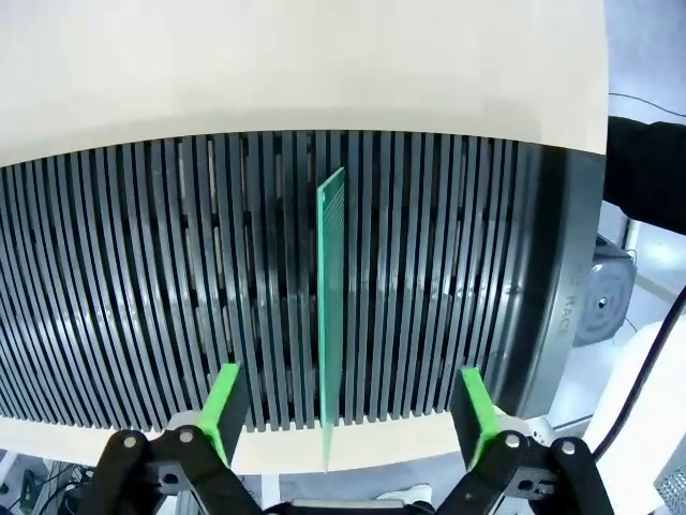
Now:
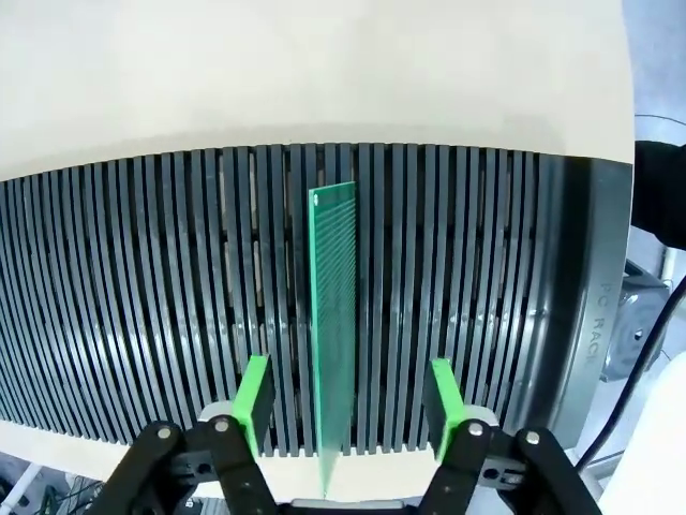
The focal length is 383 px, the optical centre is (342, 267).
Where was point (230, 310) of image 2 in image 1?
[222, 292]
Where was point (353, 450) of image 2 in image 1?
[341, 420]
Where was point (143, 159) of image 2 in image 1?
[132, 146]
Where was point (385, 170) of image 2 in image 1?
[373, 155]
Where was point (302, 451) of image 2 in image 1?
[293, 424]
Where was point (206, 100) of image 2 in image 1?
[194, 84]
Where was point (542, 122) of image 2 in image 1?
[521, 110]
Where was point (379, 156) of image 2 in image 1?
[368, 142]
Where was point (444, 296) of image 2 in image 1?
[426, 275]
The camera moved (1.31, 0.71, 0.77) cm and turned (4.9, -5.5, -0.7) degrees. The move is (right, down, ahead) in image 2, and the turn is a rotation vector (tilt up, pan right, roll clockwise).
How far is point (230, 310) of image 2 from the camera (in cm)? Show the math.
Match in image 1: (222, 292)
Lens distortion: small
Without the rotation = (222, 292) rotated by (-4.9, 5.5, 0.7) degrees = (260, 323)
Shift in x = 260 - 230 = 30 px
Pixels from centre = 260 - 342 = -82 px
Depth = (focal length * move right - pixels from centre * move ahead) / shift = (383 * 1.31 - (-82) * 0.77) / 30 = (501.73 - (-63.14)) / 30 = 564.87 / 30 = 18.8 cm
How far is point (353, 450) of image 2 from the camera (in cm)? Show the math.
Match in image 1: (341, 420)
Lens distortion: too large to triangulate
Estimated depth ~ 22.0 cm
